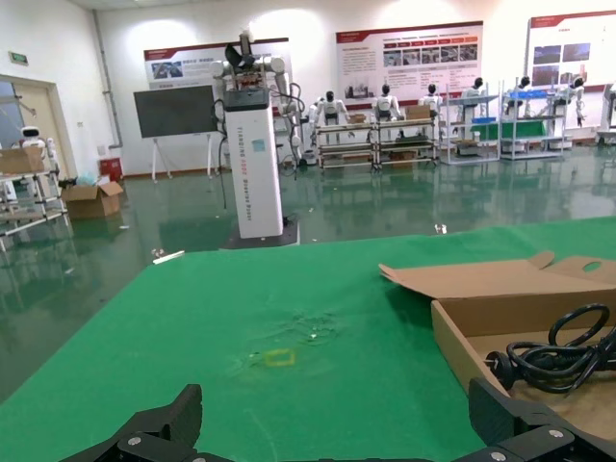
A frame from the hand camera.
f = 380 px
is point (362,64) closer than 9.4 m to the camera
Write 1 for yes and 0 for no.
1
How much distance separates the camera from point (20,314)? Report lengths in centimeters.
Approximately 252.3 cm.
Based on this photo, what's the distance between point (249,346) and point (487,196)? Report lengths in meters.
About 4.038 m apart.
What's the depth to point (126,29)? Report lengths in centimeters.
Roughly 629.9 cm from the viewpoint.
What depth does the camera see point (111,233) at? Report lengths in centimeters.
Close to 400.9 cm.
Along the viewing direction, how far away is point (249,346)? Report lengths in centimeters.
Depth: 53.3 cm.
